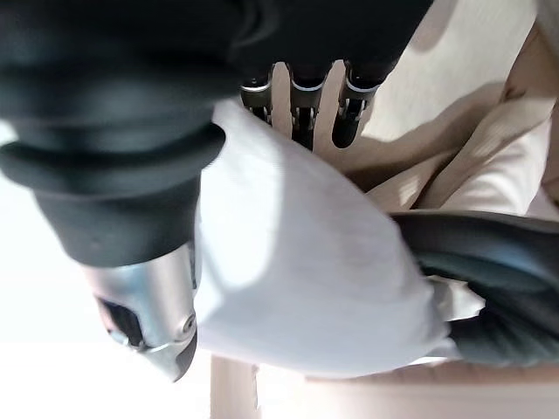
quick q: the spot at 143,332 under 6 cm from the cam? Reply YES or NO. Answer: NO.
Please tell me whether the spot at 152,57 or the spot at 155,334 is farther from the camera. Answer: The spot at 155,334.
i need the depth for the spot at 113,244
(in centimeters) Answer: 7.7 cm.
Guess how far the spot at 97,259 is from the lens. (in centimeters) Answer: 8.0 cm.
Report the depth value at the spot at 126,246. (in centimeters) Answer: 7.7 cm.
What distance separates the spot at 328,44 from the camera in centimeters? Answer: 8.0 cm.
